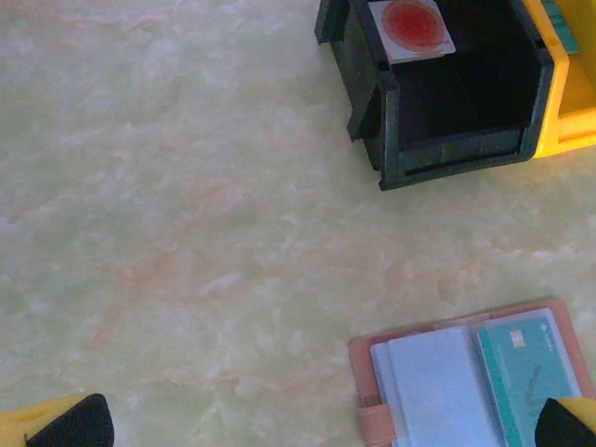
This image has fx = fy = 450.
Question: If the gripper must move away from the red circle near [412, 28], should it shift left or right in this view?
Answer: Left.

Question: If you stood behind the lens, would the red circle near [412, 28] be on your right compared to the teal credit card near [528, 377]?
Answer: No.

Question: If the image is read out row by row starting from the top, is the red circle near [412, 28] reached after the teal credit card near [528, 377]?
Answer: No.

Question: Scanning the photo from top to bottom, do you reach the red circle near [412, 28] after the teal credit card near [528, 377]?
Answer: No.

